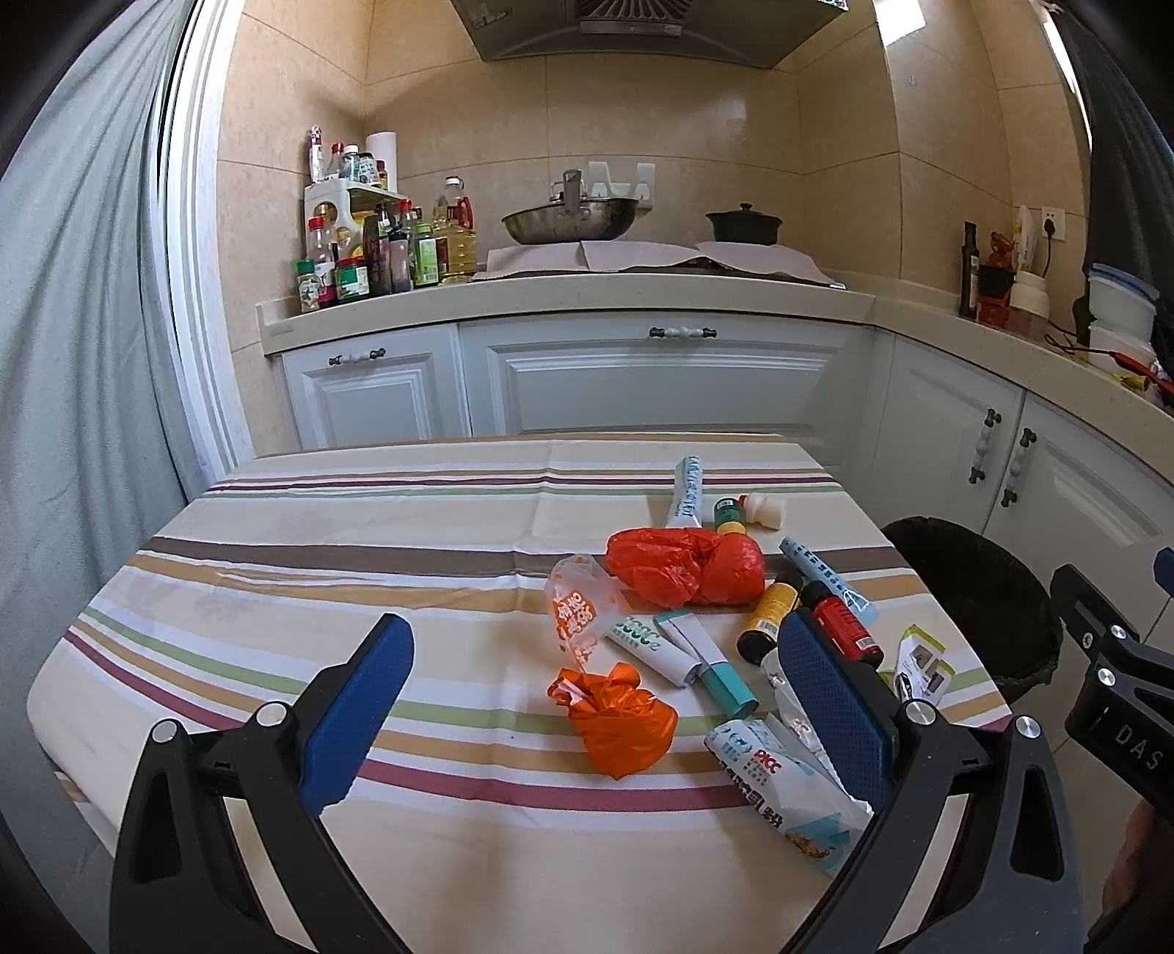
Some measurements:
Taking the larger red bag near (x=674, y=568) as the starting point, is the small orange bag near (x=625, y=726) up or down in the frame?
down
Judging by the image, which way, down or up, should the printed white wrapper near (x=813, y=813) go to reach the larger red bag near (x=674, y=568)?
up
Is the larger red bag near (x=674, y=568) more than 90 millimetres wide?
No
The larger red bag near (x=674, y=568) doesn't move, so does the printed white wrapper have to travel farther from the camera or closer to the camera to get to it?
farther
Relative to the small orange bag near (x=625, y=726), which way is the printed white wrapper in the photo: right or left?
right
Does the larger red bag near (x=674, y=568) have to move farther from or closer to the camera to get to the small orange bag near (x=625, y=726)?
closer
